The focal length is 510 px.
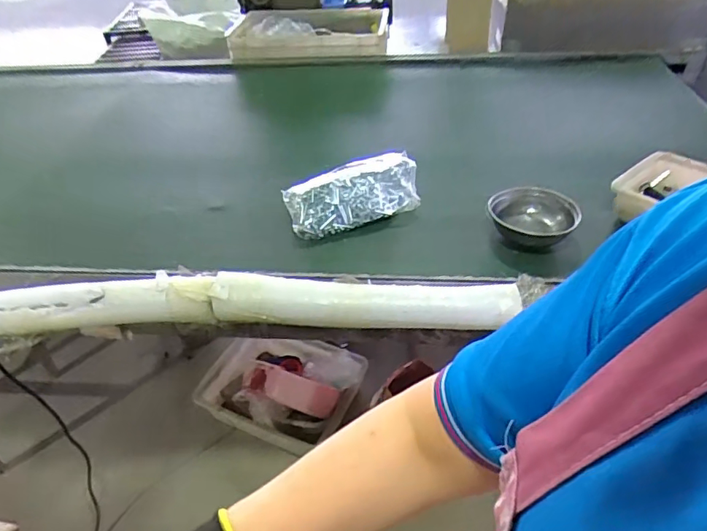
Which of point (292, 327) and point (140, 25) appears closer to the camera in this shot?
point (292, 327)

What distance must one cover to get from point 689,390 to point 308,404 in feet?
4.884

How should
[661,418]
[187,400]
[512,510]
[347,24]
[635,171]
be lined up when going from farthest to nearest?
[187,400], [347,24], [635,171], [512,510], [661,418]

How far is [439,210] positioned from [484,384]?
801 millimetres

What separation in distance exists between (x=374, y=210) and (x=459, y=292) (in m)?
0.283

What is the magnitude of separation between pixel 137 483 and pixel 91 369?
60.9 cm

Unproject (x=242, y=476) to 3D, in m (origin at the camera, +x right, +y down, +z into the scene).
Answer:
(-0.338, 0.643, 1.545)

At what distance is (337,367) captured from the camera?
1.693m

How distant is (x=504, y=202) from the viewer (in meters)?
0.977

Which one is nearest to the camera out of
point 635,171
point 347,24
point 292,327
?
point 292,327

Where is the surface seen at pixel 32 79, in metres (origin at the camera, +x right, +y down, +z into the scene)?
(-0.853, -0.494, 1.344)

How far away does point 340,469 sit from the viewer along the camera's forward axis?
1.156 ft

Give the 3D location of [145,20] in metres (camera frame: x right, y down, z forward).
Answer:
(-0.875, -1.031, 2.130)

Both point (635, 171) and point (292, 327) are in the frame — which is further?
point (635, 171)

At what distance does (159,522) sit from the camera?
140.7 centimetres

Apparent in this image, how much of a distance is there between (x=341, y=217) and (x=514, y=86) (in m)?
0.961

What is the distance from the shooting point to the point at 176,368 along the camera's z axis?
2012 millimetres

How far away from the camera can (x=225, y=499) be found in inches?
59.00

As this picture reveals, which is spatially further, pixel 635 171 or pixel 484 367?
pixel 635 171

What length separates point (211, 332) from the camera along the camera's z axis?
90.0 cm

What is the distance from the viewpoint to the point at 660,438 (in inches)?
7.60

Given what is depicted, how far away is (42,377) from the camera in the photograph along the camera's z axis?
75.27 inches

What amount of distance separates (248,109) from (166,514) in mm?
1324
